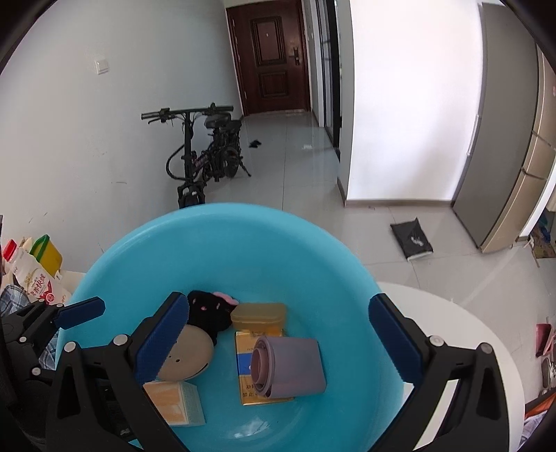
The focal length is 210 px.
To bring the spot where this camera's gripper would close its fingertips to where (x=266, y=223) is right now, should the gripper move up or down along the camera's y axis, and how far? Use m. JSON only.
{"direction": "up", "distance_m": 0.044}

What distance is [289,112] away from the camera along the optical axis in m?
3.351

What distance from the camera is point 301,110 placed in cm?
332.4

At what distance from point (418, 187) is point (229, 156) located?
1.463 metres

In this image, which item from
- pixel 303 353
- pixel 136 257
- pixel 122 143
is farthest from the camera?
pixel 122 143

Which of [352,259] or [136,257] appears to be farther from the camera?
[136,257]

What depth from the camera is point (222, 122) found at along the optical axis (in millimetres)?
1305

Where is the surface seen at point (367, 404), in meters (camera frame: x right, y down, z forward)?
(0.053, 0.102, 0.087)

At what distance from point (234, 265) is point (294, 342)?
10.5cm

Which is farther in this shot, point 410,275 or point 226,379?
point 410,275

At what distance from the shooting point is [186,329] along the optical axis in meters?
0.206

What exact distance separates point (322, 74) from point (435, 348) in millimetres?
2974

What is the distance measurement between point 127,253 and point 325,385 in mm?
246

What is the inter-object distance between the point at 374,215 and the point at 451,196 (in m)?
0.765

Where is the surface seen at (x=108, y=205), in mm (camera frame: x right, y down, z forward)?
(-848, -136, 821)

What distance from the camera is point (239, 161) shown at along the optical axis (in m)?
1.696

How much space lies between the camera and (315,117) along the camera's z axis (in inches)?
119.15

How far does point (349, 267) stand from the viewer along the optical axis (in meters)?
0.149

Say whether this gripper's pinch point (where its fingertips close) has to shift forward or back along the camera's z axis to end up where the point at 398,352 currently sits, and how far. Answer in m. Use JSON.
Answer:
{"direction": "back", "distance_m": 0.061}

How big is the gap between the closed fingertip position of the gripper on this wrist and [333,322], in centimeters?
6.5

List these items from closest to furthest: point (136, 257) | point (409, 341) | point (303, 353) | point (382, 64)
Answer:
point (409, 341) < point (303, 353) < point (136, 257) < point (382, 64)

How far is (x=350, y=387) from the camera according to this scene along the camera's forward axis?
11.4 cm

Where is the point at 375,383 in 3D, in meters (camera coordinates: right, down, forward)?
(0.058, 0.089, 0.093)

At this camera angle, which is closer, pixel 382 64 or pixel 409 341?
pixel 409 341

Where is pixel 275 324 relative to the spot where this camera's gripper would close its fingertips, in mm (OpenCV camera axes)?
(-3, 61, 84)

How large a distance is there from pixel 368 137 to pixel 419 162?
435 mm

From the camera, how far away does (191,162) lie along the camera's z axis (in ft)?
3.483
